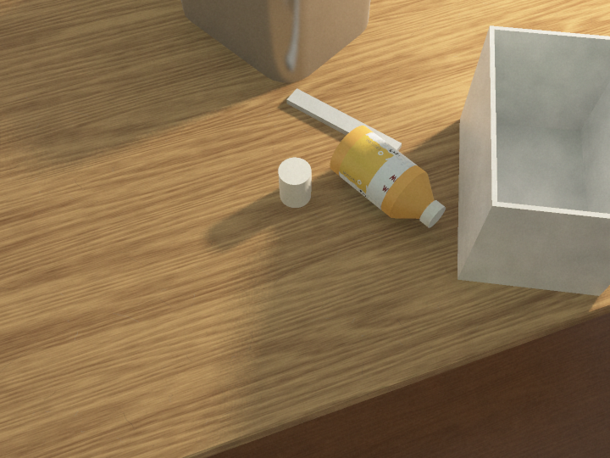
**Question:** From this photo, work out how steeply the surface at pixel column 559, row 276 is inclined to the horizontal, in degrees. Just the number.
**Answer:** 90

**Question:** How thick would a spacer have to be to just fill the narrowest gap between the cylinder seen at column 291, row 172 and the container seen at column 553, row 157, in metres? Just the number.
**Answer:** 0.179

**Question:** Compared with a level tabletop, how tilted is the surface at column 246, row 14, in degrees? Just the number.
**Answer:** 90

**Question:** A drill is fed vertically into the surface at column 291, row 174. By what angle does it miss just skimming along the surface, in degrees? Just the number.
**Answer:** 90

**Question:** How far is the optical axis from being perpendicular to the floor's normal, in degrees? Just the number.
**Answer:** 60

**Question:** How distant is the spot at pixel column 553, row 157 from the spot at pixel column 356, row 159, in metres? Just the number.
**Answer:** 0.263

